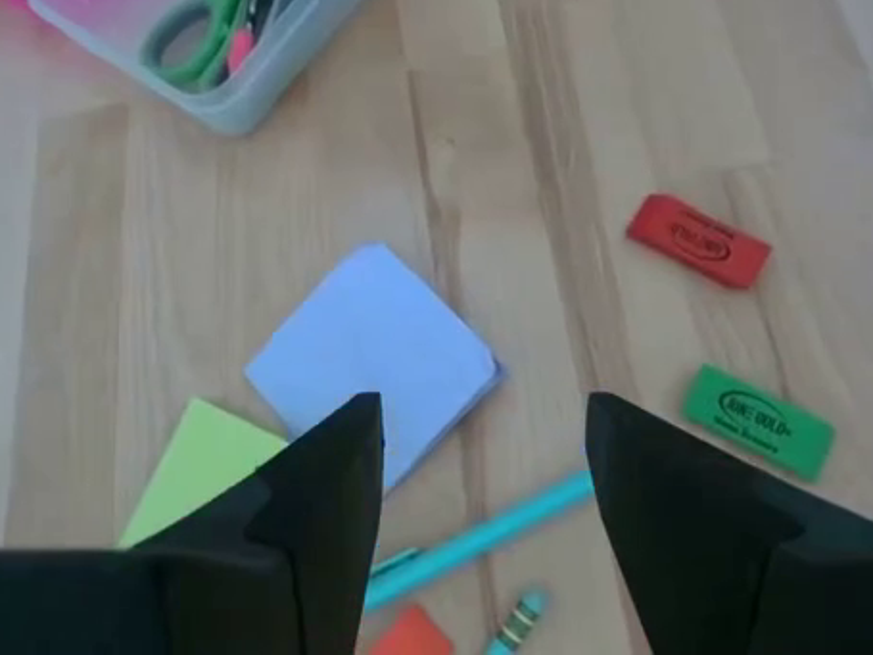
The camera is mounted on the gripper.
In a per-half count of items, which half's total, left or right, does the green block located at (x=756, y=419) add to?
Right.
Relative to the green block located at (x=756, y=419), is a leftward gripper move in the camera view a move toward or away from it?
Away from.
